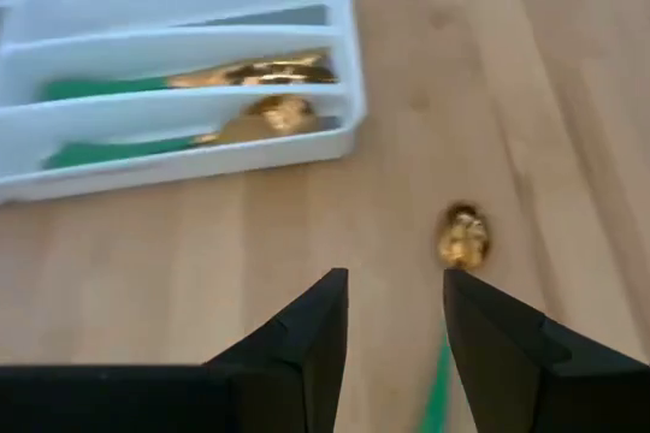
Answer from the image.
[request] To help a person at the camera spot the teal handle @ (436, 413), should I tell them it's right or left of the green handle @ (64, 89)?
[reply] Right
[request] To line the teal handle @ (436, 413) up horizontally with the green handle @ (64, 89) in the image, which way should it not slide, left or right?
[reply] Right
